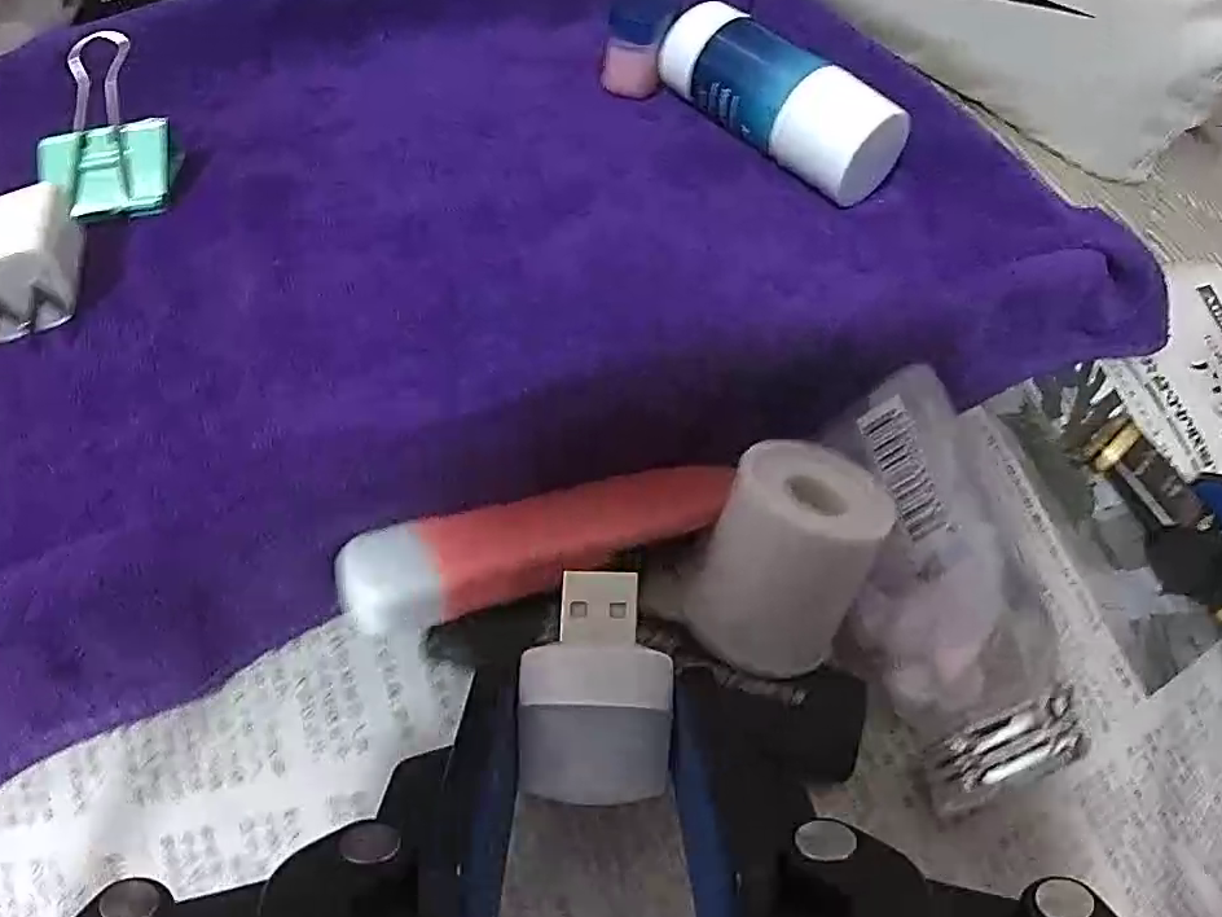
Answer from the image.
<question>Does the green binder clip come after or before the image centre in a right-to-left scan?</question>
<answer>After</answer>
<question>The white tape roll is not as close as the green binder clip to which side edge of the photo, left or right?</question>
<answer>Left</answer>
